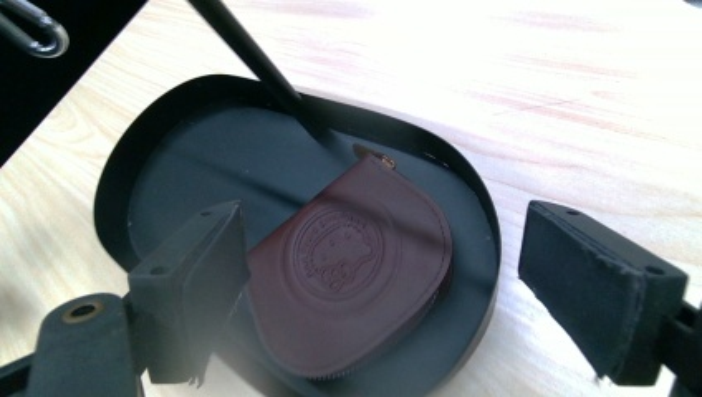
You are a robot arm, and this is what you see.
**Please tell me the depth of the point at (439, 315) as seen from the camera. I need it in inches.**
6.9

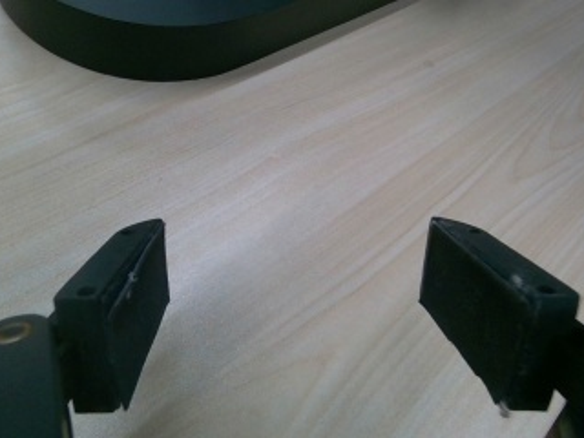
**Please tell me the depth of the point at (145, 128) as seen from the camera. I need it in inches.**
6.4

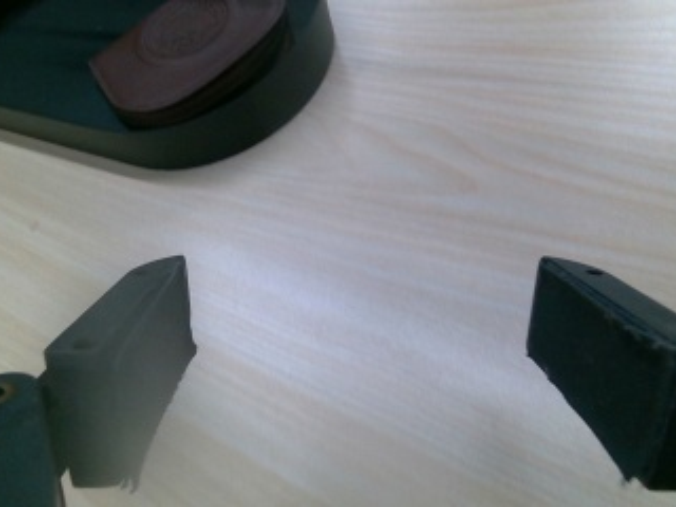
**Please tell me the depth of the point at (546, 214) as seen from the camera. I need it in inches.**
7.2

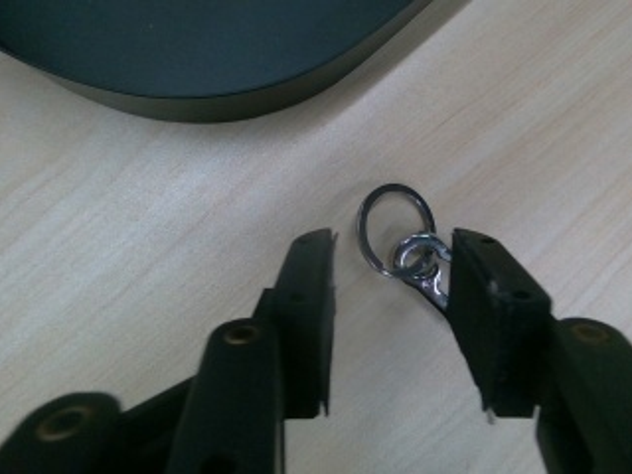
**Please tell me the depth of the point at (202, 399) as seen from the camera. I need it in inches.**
2.2

